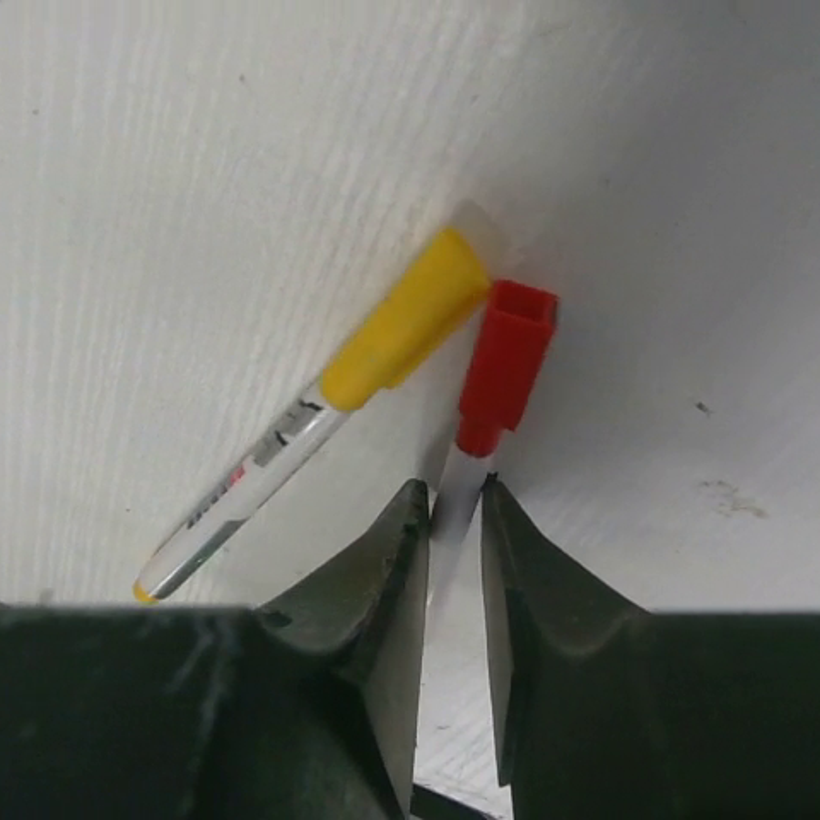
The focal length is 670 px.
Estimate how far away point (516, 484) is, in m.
0.148
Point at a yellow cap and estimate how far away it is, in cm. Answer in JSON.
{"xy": [443, 289], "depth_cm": 11.5}
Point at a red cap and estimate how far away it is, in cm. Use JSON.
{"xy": [518, 325], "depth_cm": 11.1}
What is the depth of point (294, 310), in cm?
13.2
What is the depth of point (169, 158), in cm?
11.8
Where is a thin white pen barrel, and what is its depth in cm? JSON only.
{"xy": [310, 419], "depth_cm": 14.3}
